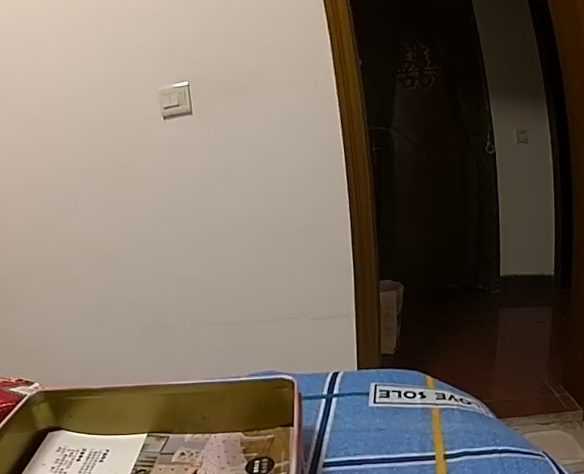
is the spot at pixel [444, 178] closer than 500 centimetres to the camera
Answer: Yes.
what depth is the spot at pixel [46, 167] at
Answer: 127 centimetres.
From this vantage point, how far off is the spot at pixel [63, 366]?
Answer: 134 centimetres.
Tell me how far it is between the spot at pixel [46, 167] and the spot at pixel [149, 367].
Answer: 70 centimetres.
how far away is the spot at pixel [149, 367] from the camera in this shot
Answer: 133 centimetres.
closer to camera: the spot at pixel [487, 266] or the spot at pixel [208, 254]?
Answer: The spot at pixel [208, 254].
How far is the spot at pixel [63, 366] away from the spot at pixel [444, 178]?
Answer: 229 centimetres.
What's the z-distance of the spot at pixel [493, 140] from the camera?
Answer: 271 centimetres.
